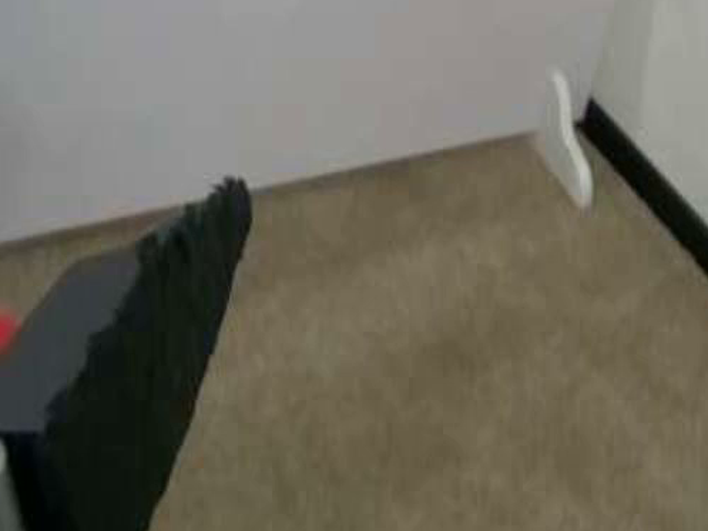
From this vantage point, how far off is the surface at column 653, row 141?
[A] 516.2 centimetres
[B] 1123.8 centimetres
[C] 237.1 centimetres
[D] 108.9 centimetres
D
Q: distance between the surface at column 365, row 434 and the surface at column 160, row 282?
[A] 72.7 centimetres
[B] 33.4 centimetres
A
From where this photo was taken, how far away is the surface at column 586, row 188?
[A] 108.8 centimetres
[B] 168.0 centimetres
A
Kindly provide the distance between the surface at column 510, row 80 and the surface at column 332, row 407.
[A] 30.8 centimetres
[B] 49.9 centimetres
B
